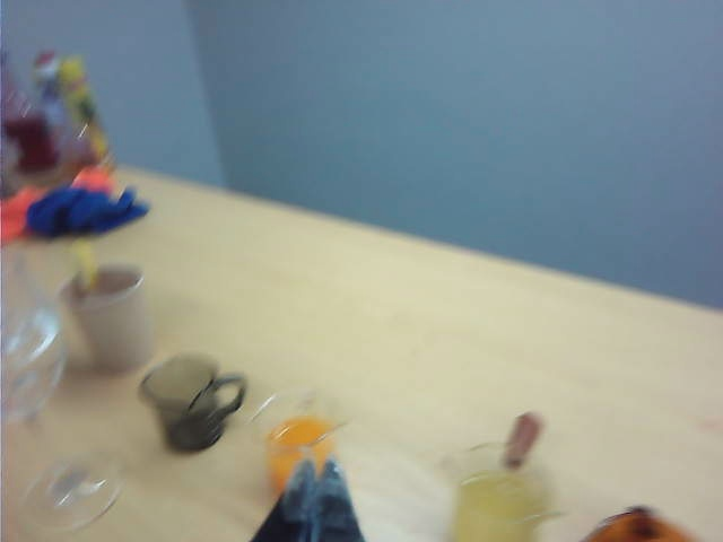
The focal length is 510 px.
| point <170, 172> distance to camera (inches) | 96.7 |
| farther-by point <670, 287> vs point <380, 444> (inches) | 45.6 |
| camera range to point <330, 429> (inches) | 17.5 |
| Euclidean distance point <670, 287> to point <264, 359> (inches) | 58.2 |
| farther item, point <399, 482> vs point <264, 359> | point <264, 359> |
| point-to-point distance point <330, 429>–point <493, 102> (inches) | 56.9 |
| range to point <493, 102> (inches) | 64.8 |
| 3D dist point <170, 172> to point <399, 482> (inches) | 93.0 |
